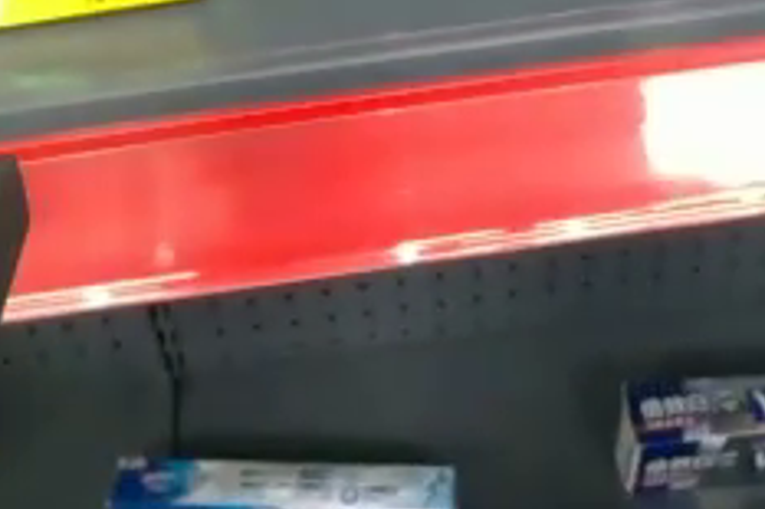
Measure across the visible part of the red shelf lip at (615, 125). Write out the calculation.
Actual span ≈ 4.2 cm
Opposite edges: (606, 59), (630, 231)
Span in the image = √((630 − 606)² + (231 − 59)²) = 174 px
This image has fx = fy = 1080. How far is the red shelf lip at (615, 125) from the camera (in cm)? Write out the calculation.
Depth = focal length × actual span / span in the image = 1080 × 4.2 / 174 = 26.1 cm
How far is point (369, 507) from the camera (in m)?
0.640
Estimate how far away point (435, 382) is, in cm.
73.3
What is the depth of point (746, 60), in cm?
24.3
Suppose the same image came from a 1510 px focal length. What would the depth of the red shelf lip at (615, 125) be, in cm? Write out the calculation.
Depth = focal length × actual span / span in the image = 1510 × 4.2 / 174 = 36.4 cm
